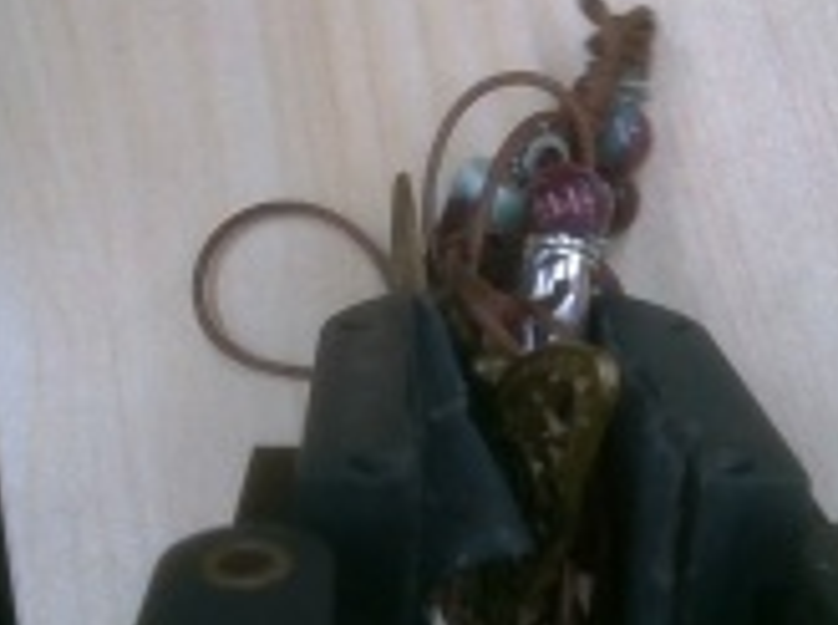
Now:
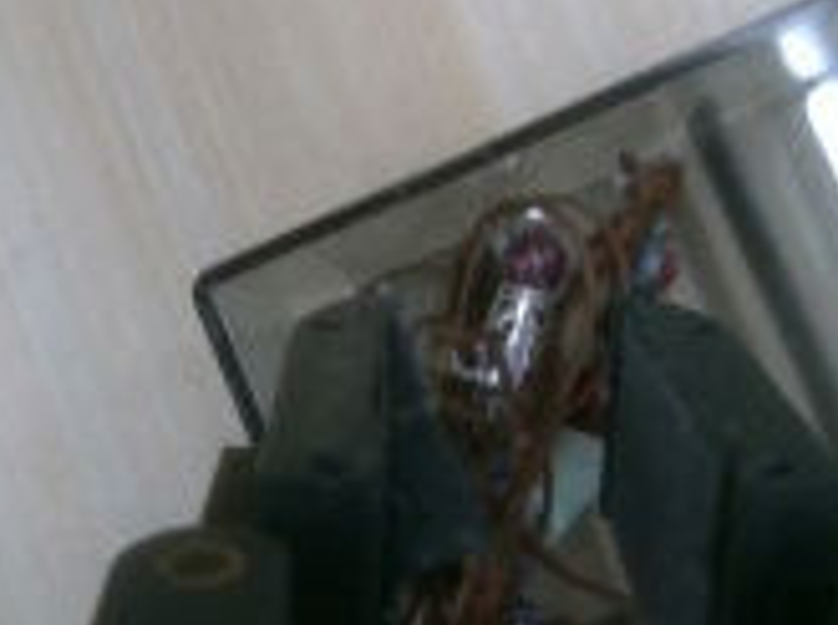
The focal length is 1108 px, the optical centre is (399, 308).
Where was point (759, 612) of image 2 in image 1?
on the gripper
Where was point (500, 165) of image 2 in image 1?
out of view
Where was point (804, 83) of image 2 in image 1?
out of view
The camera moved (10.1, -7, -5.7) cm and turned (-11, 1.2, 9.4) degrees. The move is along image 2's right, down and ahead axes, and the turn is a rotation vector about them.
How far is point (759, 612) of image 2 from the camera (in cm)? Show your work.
Same point in image 1: it moves with the camera, so can't triangulate
Depth by eye ≈ 7.4 cm
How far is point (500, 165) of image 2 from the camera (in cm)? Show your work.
Same point in image 1: out of view, so can't triangulate
Depth by eye ≈ 12.1 cm
